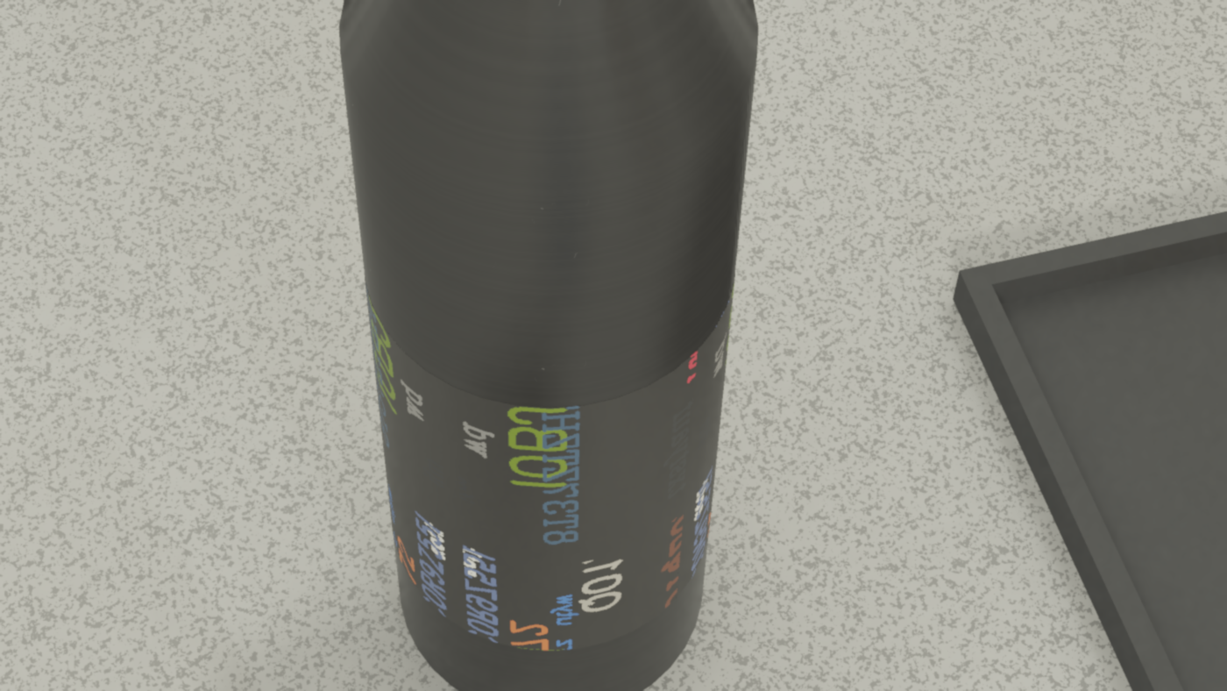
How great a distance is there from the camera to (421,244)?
49.6cm

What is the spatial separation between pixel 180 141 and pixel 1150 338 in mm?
320

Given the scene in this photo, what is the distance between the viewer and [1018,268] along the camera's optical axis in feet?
2.404

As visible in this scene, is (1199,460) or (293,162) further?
(293,162)

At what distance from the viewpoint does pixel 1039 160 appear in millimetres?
778

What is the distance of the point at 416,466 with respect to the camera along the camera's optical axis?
576 mm

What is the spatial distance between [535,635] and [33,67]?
0.301 metres

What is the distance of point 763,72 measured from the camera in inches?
31.44

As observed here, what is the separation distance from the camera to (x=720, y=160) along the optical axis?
19.28 inches

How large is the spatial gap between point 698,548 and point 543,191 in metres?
0.188

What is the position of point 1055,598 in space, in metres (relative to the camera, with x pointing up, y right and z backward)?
(-0.073, 0.128, -0.682)

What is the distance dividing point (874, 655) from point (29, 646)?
0.240 metres

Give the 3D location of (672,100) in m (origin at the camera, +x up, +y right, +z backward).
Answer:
(0.049, 0.012, -0.468)

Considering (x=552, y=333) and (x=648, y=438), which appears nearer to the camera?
(x=552, y=333)

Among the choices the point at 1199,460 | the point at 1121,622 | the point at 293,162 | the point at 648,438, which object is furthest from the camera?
the point at 293,162

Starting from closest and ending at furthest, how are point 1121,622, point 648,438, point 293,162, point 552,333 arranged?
point 552,333, point 648,438, point 1121,622, point 293,162

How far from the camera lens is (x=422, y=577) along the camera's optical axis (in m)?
0.623

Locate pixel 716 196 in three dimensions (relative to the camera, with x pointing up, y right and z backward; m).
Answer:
(0.032, 0.022, -0.499)

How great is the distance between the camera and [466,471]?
560 millimetres

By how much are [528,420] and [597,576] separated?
2.96 inches

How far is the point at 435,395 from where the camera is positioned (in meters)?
0.541

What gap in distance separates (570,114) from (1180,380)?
32.6cm

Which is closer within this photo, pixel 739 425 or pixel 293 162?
pixel 739 425
